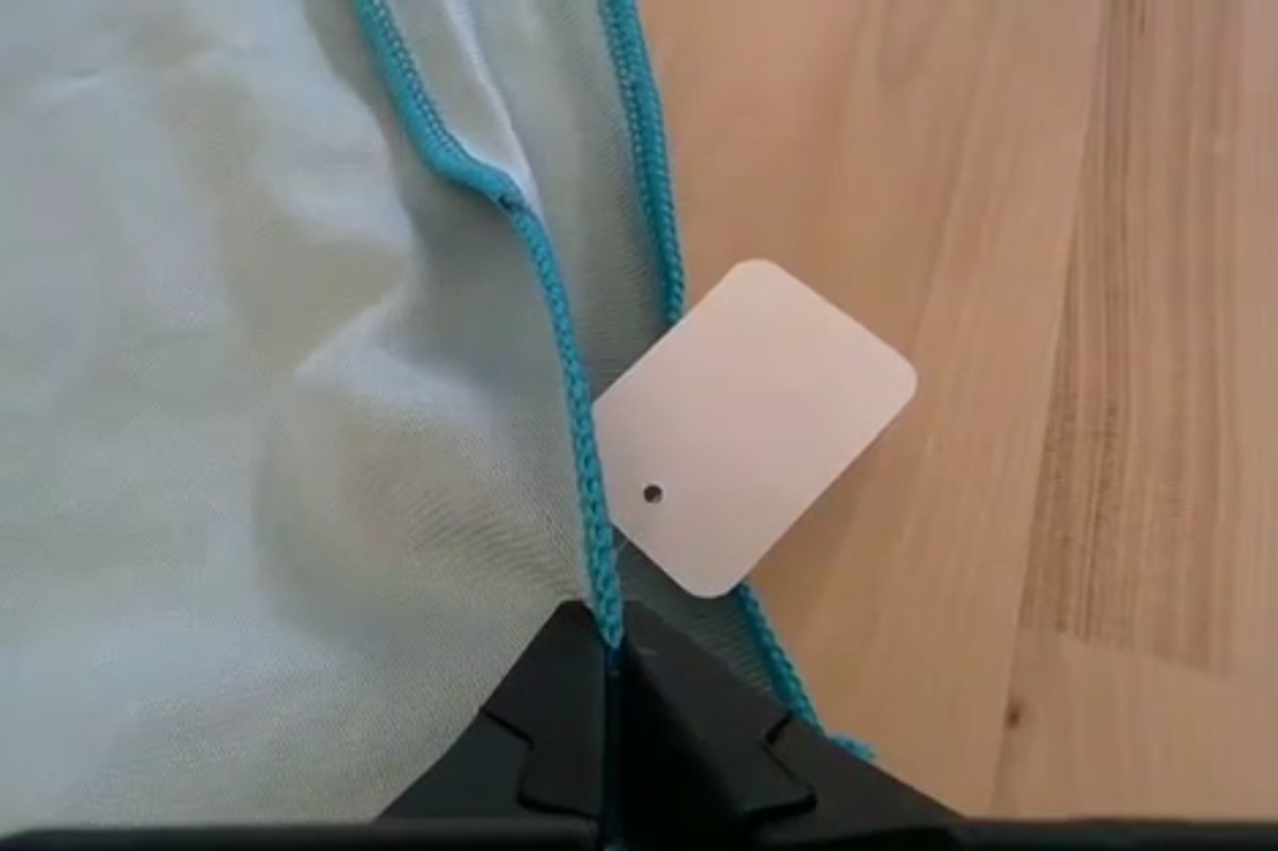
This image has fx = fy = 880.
Can you estimate how far the small white tag seen at (743, 411) is from the cloth seen at (115, 556)? I need it in inches. Say it as you would aloud. four inches
Need to know how long the small white tag is before moving on. I need it in inches. Say it as you would aloud. two inches
Could you estimate how far the small white tag is from the camera? I need it in inches. Say it as you would aloud. six inches
Measured side to side, is the small white tag larger than 3 inches? Answer yes or no. no
